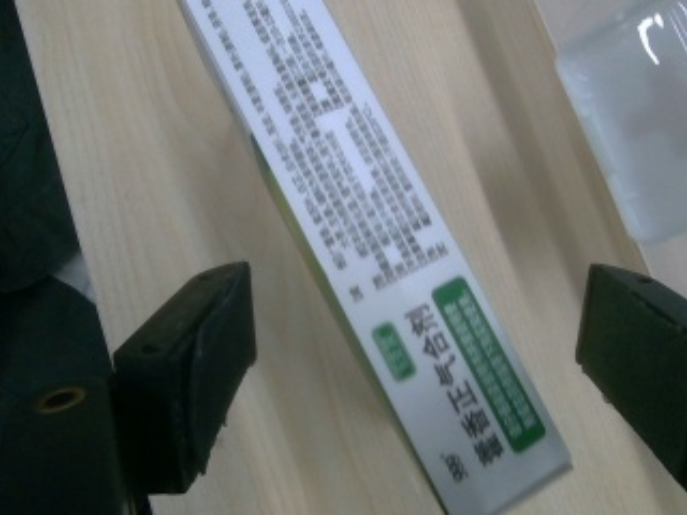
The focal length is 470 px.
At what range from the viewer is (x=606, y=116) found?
0.464ft

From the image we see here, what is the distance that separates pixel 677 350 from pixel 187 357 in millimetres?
76

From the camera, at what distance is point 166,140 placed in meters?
0.193

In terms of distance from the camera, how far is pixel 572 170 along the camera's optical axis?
7.80 inches

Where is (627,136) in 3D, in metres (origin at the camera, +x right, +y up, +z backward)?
(0.088, 0.037, -0.138)

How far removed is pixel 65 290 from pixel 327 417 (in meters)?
0.179

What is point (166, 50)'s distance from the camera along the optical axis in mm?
199

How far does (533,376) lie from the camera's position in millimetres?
184

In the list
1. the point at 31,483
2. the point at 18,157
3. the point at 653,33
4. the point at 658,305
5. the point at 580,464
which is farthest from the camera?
the point at 18,157

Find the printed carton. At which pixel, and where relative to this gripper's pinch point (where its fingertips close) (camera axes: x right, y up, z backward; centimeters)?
(348, 170), offset (-1.5, 2.4, 1.7)

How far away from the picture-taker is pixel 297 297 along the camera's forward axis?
0.186 m

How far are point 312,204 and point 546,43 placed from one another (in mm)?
174

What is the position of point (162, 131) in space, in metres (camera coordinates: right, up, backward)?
(-0.073, 0.051, -0.194)

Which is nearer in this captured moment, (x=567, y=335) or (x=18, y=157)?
(x=567, y=335)

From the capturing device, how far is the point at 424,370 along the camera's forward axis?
9.1 cm

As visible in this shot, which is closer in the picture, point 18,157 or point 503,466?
point 503,466

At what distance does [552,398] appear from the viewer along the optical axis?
0.183 meters

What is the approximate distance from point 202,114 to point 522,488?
17.5 centimetres
